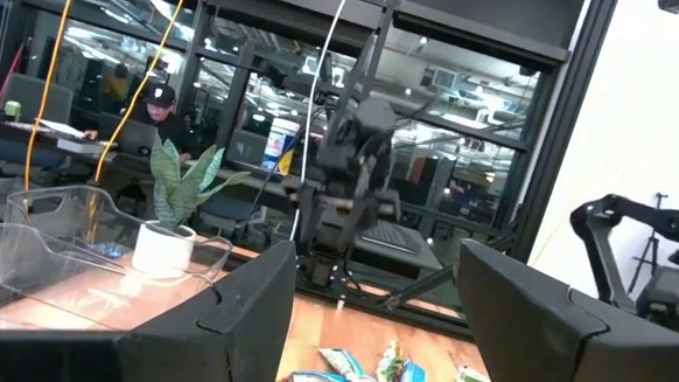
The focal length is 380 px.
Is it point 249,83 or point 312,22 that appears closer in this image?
point 249,83

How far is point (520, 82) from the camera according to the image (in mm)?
3435

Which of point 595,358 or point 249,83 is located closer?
point 595,358

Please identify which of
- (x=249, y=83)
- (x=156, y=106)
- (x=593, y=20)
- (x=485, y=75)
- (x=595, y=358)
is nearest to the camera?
(x=595, y=358)

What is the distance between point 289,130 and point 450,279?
2.943 feet

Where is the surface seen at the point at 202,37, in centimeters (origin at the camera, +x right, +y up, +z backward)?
(-123.6, 137.7, -336.9)

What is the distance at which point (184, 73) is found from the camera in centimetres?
337.6

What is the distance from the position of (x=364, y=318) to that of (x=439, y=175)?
2.944 m

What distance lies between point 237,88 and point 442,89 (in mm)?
2707

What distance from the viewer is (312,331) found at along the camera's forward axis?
24.05 inches

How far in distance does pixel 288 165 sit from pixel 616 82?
311.9 cm

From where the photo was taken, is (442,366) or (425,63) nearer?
(442,366)

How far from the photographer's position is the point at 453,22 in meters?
3.105

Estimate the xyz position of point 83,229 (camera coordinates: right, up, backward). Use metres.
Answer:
(-0.373, -0.056, -0.537)

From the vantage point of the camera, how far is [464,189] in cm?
351.3

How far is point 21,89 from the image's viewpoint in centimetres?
297.2

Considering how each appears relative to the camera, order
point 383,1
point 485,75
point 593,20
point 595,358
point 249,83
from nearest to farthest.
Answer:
point 595,358 < point 593,20 < point 249,83 < point 383,1 < point 485,75

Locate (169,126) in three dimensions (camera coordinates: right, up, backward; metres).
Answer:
(-1.131, 0.427, -2.485)

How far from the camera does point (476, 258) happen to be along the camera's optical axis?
89 mm

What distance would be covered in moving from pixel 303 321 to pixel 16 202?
17.03 inches

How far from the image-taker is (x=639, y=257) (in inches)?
131.02

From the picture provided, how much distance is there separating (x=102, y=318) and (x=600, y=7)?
0.959 m

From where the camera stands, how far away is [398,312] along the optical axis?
773 mm
